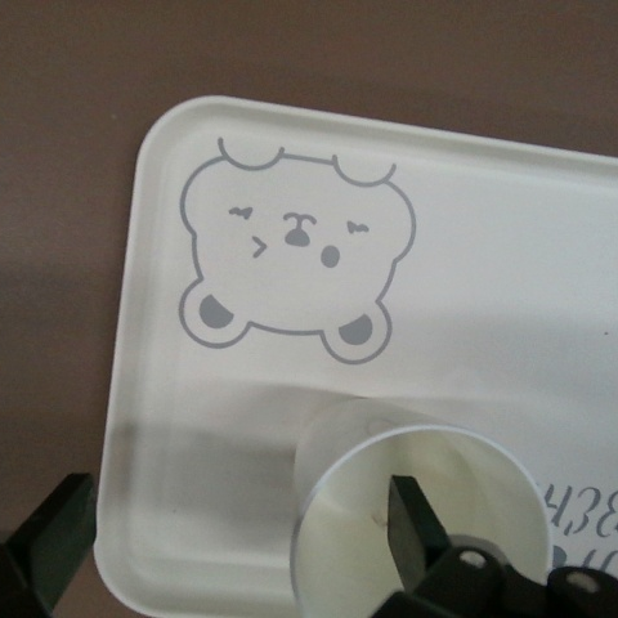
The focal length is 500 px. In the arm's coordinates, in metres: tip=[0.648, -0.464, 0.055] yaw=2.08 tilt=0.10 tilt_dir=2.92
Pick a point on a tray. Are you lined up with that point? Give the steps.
Tray: pixel (318, 258)
Going straight down, the gripper lands at: (241, 453)
Error right in the picture: about 0.035 m
Error up in the picture: about 0.086 m
Picture right, in the arm's axes = (cos(yaw), sin(yaw)) = (cos(2.08), sin(2.08)) = (-0.487, 0.873)
Picture up, in the arm's axes = (-sin(yaw), cos(yaw)) = (-0.873, -0.487)
Move = error right * picture right + error up * picture up = 0.035 * (-0.487, 0.873) + 0.086 * (-0.873, -0.487) = (-0.092, -0.011) m
New position = tip + move = (0.648, -0.464) + (-0.092, -0.011) = (0.556, -0.475) m
Distance to move = sqrt((-0.092)^2 + (-0.011)^2) = 0.093 m
Lined up (within 0.02 m)? 0.093 >= 0.02, so no
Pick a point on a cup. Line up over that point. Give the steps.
Cup: pixel (359, 443)
Going straight down, the gripper lands at: (241, 453)
Error right in the picture: about 0.039 m
Error up in the picture: about 0.021 m
Picture right, in the arm's axes = (cos(yaw), sin(yaw)) = (cos(2.08), sin(2.08)) = (-0.487, 0.873)
Picture up, in the arm's axes = (-sin(yaw), cos(yaw)) = (-0.873, -0.487)
Move = error right * picture right + error up * picture up = 0.039 * (-0.487, 0.873) + 0.021 * (-0.873, -0.487) = (-0.037, 0.024) m
New position = tip + move = (0.648, -0.464) + (-0.037, 0.024) = (0.611, -0.440) m
Distance to move = sqrt((-0.037)^2 + 0.024^2) = 0.044 m
Already lined up (within 0.02 m)? 0.044 >= 0.02, so no
